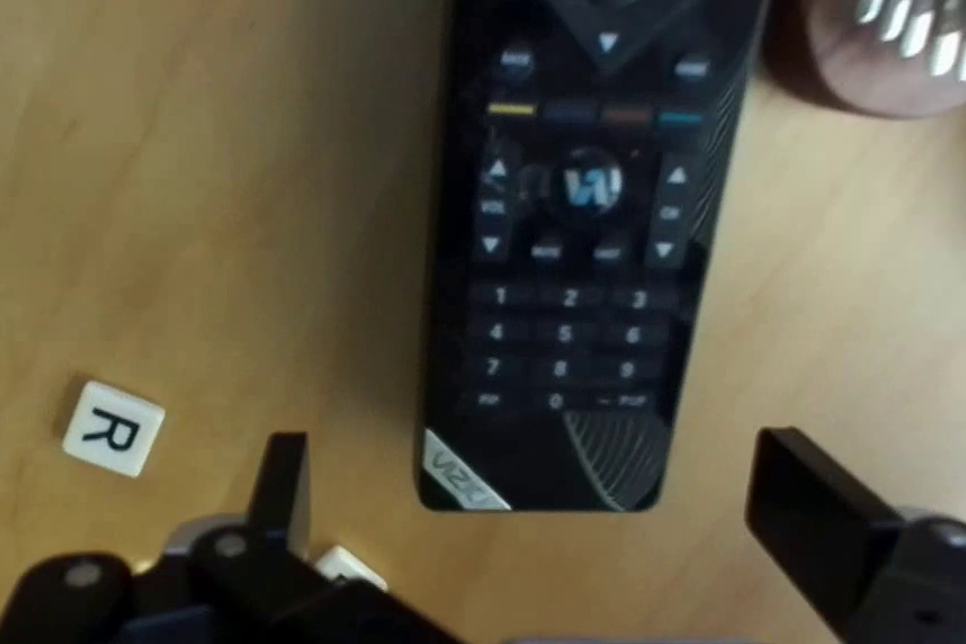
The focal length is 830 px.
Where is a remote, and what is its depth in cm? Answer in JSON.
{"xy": [607, 30], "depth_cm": 13.6}
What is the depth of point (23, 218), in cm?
17.3
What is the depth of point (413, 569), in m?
0.217
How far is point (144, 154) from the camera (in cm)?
16.9
